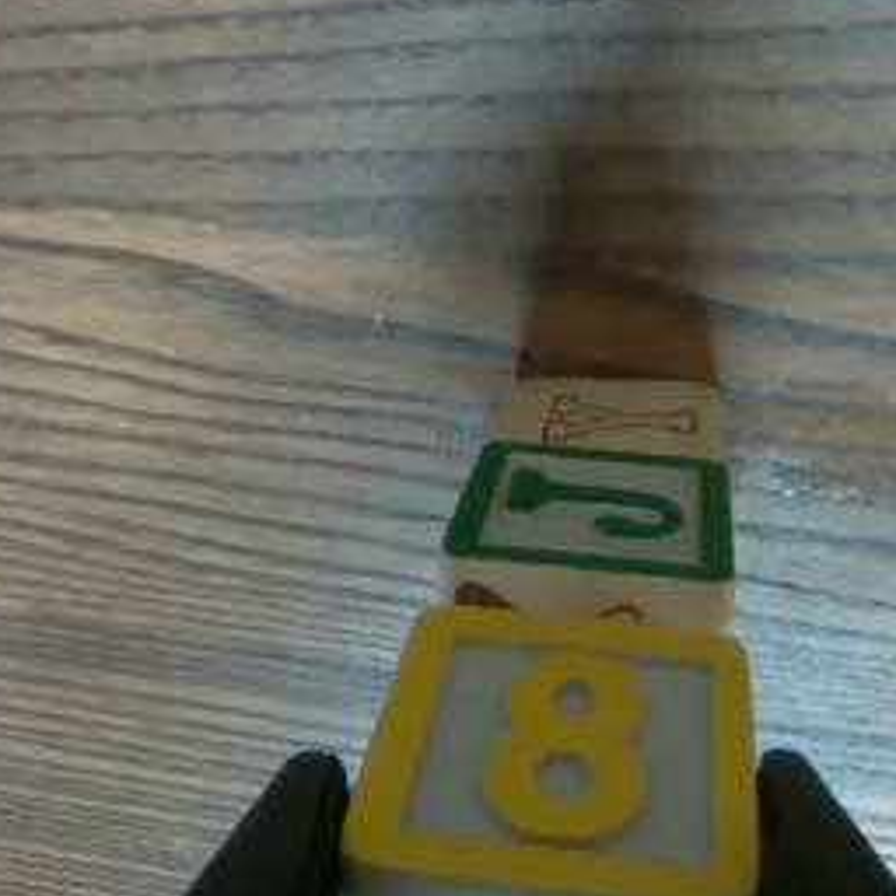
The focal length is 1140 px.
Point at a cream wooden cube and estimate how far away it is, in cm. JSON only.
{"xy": [554, 817], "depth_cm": 7.6}
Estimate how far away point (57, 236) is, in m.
0.172
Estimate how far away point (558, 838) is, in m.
0.075
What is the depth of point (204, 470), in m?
0.183
